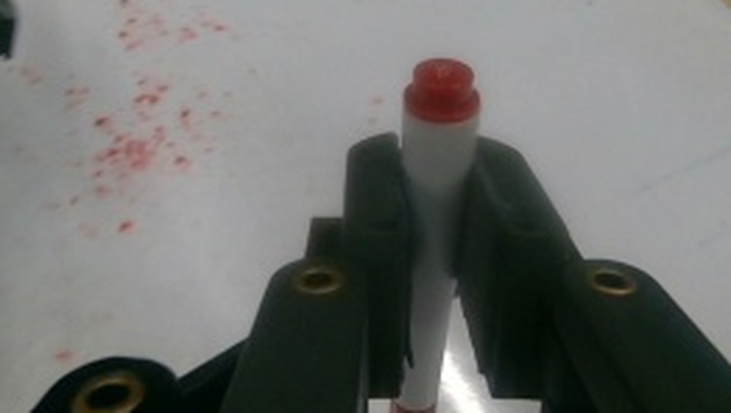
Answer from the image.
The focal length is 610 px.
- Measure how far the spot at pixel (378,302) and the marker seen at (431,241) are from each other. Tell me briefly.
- Just about 0.8 inches.
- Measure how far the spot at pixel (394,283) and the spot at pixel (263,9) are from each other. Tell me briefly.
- Just about 9.2 inches.
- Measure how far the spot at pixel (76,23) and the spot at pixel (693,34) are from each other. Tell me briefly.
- Just about 11.9 inches.
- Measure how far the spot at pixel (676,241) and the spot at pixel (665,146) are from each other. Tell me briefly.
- Just about 2.0 inches.
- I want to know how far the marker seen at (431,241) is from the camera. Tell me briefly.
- The marker seen at (431,241) sits about 3.7 inches away.
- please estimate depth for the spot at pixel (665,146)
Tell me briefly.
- It's about 10.0 inches away.
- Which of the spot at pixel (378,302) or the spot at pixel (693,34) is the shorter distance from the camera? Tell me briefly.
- It looks like the spot at pixel (378,302) is nearer.
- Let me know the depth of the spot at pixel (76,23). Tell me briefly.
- Maybe 10.3 inches.
